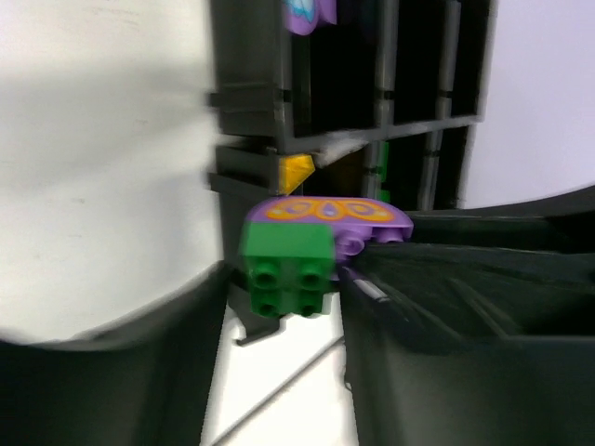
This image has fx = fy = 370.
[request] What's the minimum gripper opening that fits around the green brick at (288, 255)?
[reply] 31 mm
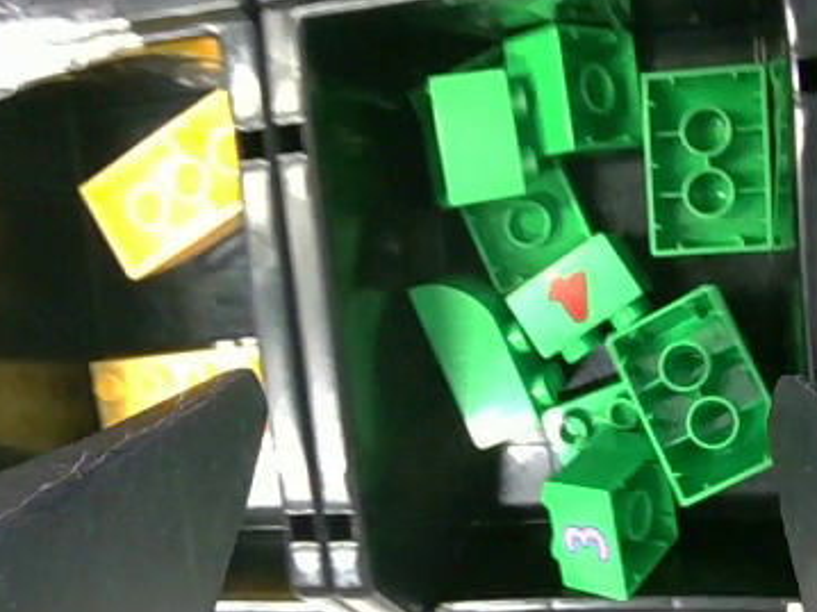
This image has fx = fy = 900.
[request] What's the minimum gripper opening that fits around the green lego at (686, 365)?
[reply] 31 mm
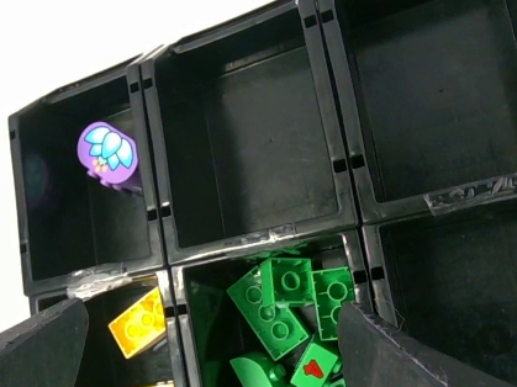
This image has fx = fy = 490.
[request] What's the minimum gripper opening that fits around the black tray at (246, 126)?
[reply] 117 mm
